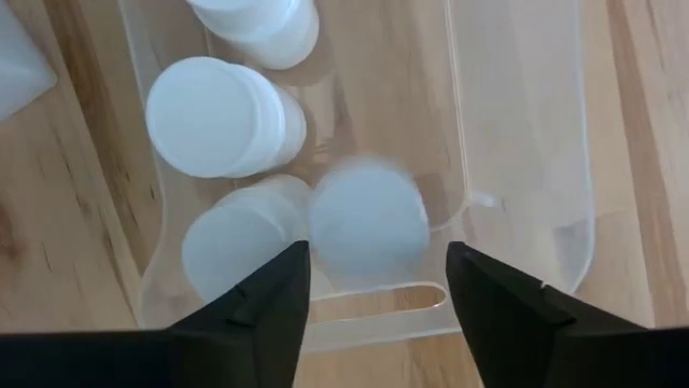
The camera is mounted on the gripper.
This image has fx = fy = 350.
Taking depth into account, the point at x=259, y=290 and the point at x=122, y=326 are 17.4 centimeters apart.
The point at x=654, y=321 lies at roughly 18.8 centimeters from the camera.
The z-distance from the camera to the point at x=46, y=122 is 18.1 centimeters.
